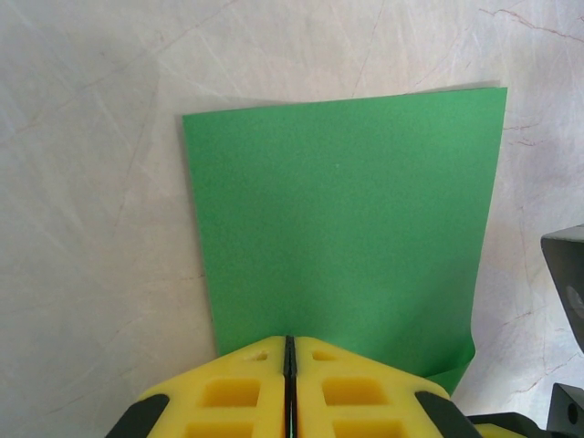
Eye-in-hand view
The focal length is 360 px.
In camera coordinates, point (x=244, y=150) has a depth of 7.3 cm.
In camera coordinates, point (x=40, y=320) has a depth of 6.3 cm.
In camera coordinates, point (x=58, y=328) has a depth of 6.5 cm.
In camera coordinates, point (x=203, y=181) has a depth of 7.1 cm.
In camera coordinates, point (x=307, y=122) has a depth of 7.9 cm.
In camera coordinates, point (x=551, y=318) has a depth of 17.6 cm.
